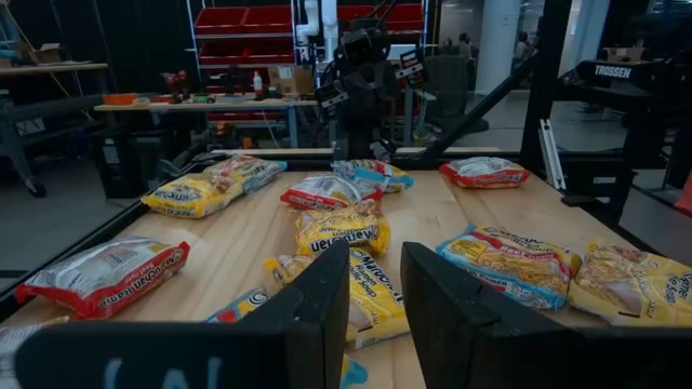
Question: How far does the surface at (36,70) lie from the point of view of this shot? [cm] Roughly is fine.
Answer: 287

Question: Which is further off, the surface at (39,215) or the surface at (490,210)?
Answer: surface at (39,215)

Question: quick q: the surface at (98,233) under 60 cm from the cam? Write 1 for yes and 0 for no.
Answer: 1

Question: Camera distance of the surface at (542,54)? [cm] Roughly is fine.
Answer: 69

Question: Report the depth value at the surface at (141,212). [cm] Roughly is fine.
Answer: 57

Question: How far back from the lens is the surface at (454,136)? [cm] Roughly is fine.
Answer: 74

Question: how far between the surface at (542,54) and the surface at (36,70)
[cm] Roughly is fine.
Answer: 377

